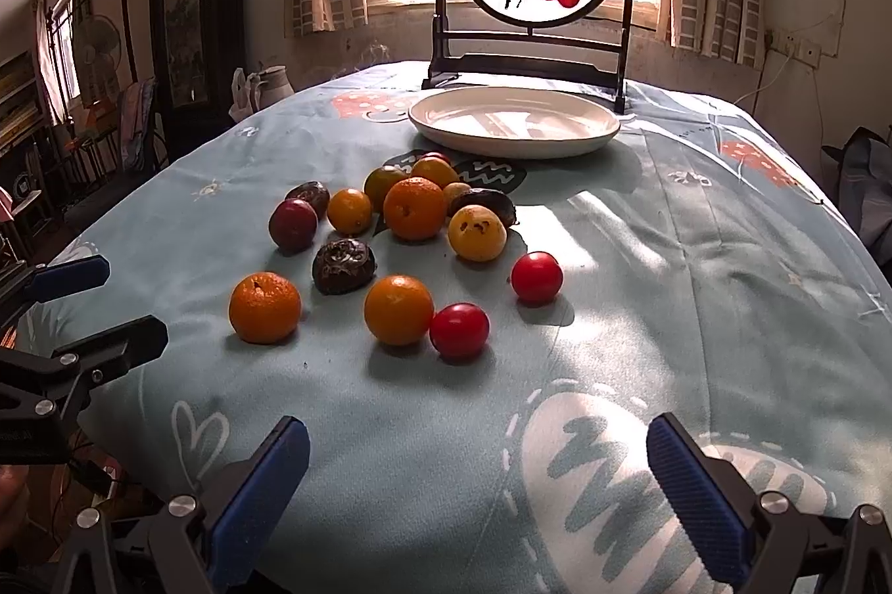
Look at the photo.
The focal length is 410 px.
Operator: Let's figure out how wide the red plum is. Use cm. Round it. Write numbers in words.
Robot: three centimetres
